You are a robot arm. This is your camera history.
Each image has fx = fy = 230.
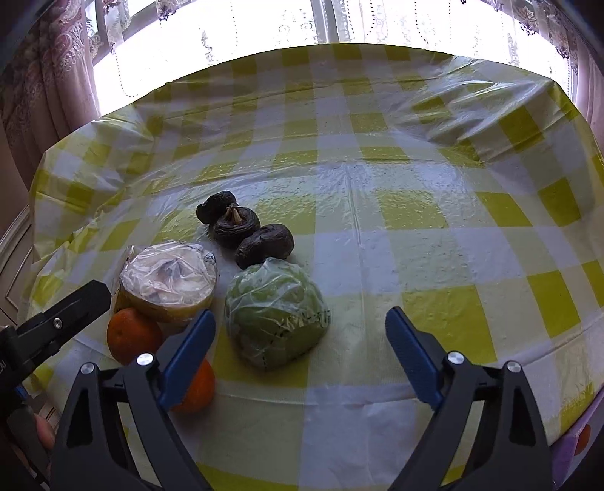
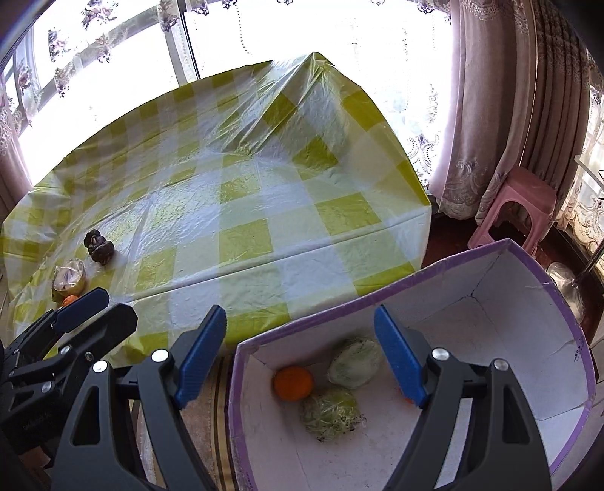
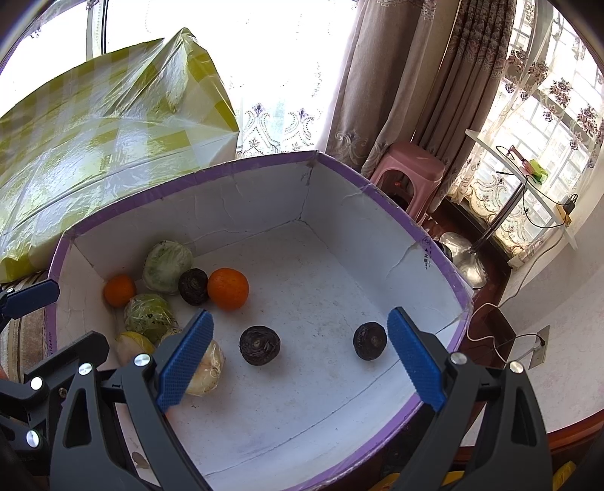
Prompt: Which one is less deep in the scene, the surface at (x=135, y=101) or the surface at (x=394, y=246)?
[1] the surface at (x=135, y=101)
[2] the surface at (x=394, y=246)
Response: [2] the surface at (x=394, y=246)

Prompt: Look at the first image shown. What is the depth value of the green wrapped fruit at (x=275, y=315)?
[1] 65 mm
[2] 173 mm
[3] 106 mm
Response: [3] 106 mm

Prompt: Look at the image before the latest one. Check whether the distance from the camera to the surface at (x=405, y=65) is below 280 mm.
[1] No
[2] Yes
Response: [1] No

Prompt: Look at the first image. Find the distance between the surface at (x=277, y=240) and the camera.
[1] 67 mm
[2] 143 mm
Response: [2] 143 mm

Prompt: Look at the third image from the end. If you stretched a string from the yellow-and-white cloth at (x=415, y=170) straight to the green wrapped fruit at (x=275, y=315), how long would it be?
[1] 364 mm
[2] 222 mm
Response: [2] 222 mm

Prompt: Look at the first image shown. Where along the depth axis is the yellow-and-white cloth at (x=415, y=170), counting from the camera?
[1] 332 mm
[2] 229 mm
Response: [2] 229 mm

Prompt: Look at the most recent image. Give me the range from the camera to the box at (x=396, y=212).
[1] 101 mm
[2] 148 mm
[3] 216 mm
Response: [3] 216 mm

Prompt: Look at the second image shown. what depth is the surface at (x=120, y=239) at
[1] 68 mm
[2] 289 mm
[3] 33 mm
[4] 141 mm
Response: [2] 289 mm

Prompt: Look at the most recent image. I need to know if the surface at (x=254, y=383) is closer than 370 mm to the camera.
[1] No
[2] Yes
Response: [2] Yes

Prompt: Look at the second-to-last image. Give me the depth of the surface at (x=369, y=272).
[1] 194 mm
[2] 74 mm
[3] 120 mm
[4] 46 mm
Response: [1] 194 mm

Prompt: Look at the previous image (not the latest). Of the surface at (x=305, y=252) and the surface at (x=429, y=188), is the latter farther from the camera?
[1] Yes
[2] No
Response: [1] Yes

